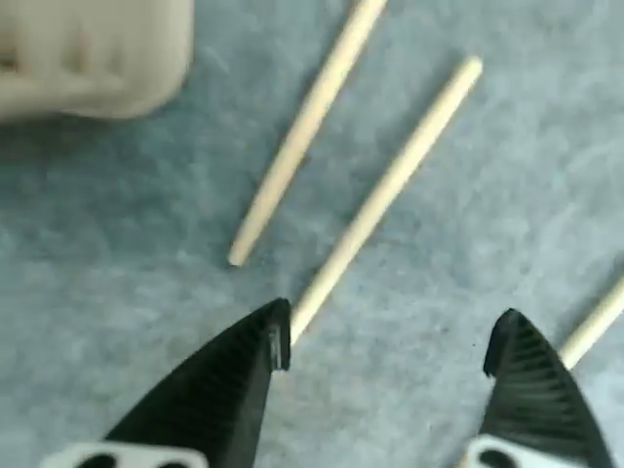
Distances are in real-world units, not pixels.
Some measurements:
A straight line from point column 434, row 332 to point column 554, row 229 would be 4.7cm long.
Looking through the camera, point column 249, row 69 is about 11.7cm away.
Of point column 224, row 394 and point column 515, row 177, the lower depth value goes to point column 224, row 394.
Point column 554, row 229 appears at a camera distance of 13.1cm.
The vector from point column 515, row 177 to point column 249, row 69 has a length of 8.0cm.
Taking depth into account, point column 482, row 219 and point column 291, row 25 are 7.6cm apart.
